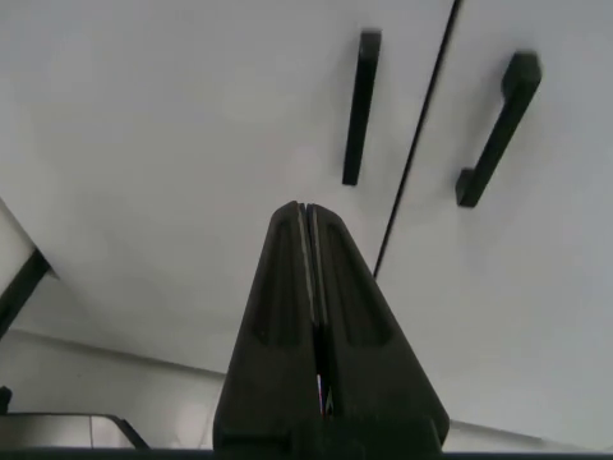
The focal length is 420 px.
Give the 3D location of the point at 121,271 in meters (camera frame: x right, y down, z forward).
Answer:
(-0.217, 0.049, 0.479)

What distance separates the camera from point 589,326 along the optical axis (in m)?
0.43

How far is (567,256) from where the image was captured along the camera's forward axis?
35.6 centimetres

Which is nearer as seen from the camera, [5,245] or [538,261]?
[538,261]

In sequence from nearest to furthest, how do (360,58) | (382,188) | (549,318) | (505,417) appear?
(360,58) → (382,188) → (549,318) → (505,417)

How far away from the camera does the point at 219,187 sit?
0.35 m

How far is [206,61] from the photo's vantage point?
257 millimetres

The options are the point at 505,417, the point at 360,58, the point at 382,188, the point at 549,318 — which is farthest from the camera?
the point at 505,417

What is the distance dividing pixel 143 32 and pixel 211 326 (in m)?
0.40

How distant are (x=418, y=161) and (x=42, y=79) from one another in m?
0.27

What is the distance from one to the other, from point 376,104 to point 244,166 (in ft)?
0.37

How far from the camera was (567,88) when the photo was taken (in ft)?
0.81

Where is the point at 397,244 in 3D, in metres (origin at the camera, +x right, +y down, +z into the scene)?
(0.079, 0.013, 0.374)

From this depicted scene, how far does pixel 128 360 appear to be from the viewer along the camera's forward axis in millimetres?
776

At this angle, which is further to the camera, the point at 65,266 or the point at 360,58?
the point at 65,266

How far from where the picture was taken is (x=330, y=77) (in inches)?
10.13

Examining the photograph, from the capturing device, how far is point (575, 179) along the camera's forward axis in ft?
0.97

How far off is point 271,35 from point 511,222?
0.749 ft

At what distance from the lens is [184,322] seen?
562mm

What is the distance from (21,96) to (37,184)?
0.349ft

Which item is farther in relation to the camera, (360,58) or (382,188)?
(382,188)

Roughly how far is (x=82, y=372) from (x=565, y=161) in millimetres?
815

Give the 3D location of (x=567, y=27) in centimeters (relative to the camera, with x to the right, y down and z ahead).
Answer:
(13.1, -10.2, 22.1)
